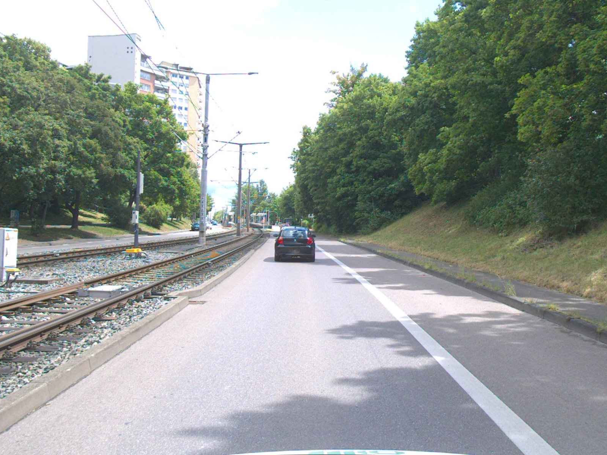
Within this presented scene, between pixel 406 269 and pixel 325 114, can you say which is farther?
pixel 325 114

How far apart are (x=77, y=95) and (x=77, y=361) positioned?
125 ft

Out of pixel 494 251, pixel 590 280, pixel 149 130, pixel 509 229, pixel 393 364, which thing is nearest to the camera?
pixel 393 364

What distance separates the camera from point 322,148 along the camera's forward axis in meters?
69.0

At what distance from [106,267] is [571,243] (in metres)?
14.2

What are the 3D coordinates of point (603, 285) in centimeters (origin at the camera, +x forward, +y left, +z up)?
(1223, -608, -113)

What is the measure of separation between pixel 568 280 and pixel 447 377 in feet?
28.9

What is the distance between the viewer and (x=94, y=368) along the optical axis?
643cm

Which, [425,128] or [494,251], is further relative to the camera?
[425,128]

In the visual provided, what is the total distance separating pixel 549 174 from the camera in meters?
19.1

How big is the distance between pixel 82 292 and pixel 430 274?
1111 centimetres

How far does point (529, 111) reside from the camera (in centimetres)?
1867

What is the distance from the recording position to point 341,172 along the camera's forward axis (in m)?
65.4

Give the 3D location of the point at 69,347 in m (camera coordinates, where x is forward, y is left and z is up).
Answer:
(7.72, 2.91, -1.42)

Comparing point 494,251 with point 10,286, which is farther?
point 494,251

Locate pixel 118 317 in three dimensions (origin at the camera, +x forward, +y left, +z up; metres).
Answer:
(10.15, 3.03, -1.41)

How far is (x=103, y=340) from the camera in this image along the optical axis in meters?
7.67

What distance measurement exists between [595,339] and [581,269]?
20.4 feet

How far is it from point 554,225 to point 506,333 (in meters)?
11.5

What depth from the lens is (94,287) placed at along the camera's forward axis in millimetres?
13994

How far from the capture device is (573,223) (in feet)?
60.8

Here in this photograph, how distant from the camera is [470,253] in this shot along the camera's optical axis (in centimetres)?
2283

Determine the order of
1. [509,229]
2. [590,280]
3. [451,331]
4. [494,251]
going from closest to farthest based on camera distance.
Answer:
[451,331], [590,280], [494,251], [509,229]
